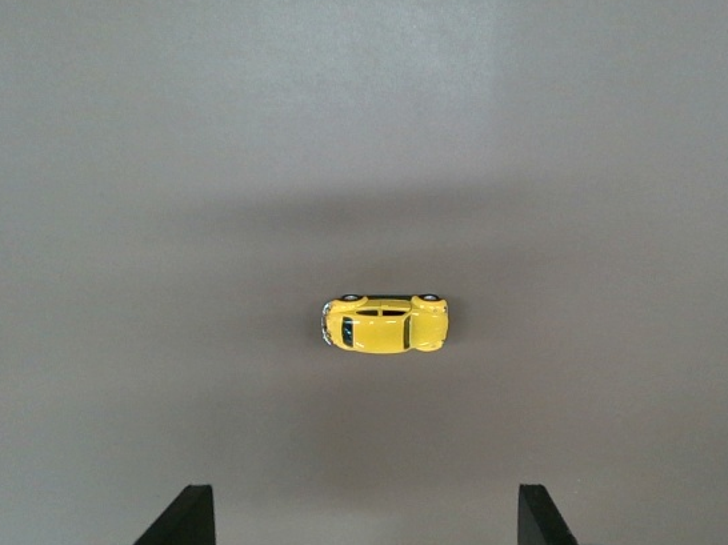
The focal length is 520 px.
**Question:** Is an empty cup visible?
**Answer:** No

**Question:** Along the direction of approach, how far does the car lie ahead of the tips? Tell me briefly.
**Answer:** 10.2 in in the pointing direction.

